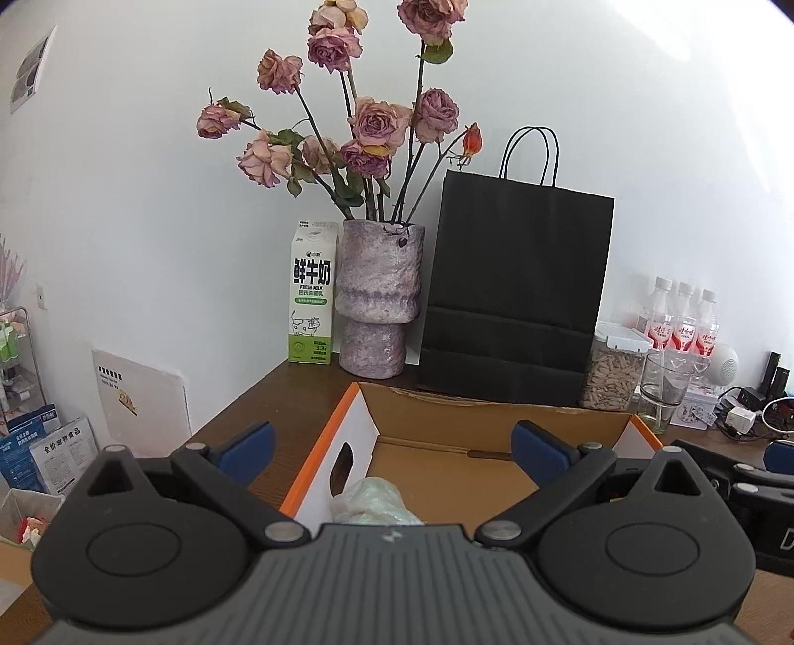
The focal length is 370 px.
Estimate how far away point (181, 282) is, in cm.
75.0
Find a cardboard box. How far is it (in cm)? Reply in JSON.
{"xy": [445, 451], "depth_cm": 40.9}
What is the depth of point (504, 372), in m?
0.545
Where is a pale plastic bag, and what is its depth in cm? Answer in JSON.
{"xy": [373, 500], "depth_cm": 24.5}
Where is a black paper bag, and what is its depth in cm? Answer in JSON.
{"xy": [519, 267], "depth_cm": 51.0}
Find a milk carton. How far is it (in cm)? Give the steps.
Location: (315, 240)
Edge pixels: (308, 362), (316, 222)
Apparent span = √((316 - 308)² + (362 - 222)²) = 140 px
Actual span ≈ 23.6 cm
Depth = focal length × actual span / apparent span = 370 × 23.6 / 140 = 62.4 cm
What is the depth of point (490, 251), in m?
0.514
